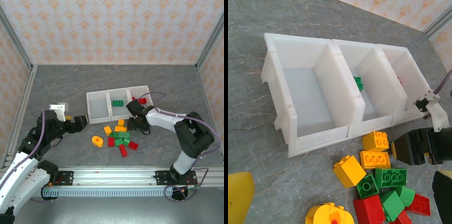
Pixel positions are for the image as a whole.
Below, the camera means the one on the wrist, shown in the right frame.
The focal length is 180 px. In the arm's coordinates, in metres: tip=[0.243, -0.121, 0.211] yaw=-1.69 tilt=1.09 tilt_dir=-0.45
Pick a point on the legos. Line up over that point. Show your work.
Legos: at (379, 177)
Where the gripper would land: (265, 206)
Error right in the picture: about 0.175 m
Error up in the picture: about 0.049 m
Picture right, in the arm's axes = (cos(yaw), sin(yaw)) = (cos(-1.69), sin(-1.69)) = (-0.119, -0.993)
Picture up, in the arm's axes = (-sin(yaw), cos(yaw)) = (0.993, -0.119)
Move = error right * picture right + error up * picture up = 0.175 * (-0.119, -0.993) + 0.049 * (0.993, -0.119) = (0.028, -0.180) m
Goal = tip + move = (0.243, -0.121) + (0.028, -0.180) = (0.271, -0.301) m
Distance to move = sqrt(0.028^2 + (-0.180)^2) = 0.182 m
Lined up before the move (within 0.02 m)? 0.182 >= 0.02, so no
